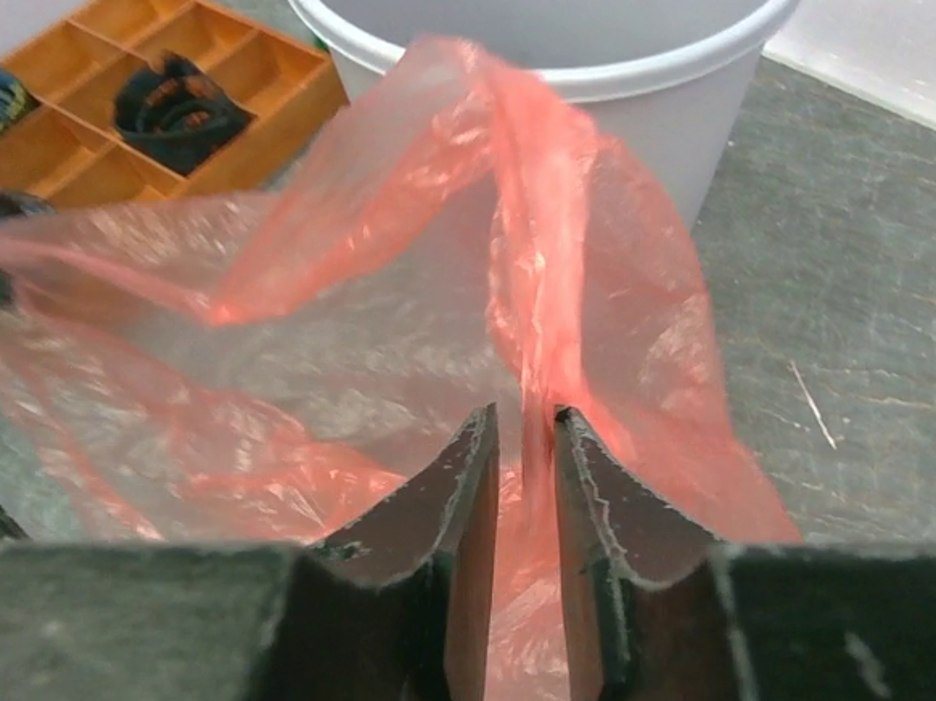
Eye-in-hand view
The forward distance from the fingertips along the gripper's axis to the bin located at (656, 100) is 162 millimetres.
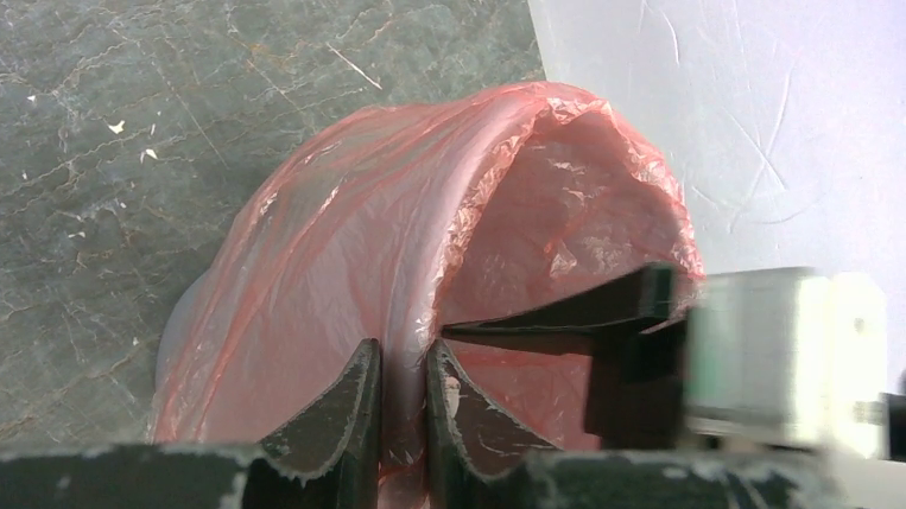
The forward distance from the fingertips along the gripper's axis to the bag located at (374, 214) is 43 millimetres.
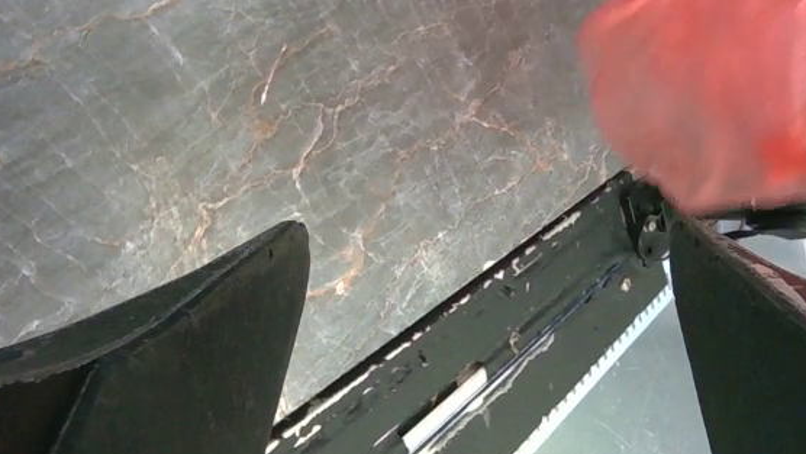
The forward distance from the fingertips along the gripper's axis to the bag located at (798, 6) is 97 millimetres.
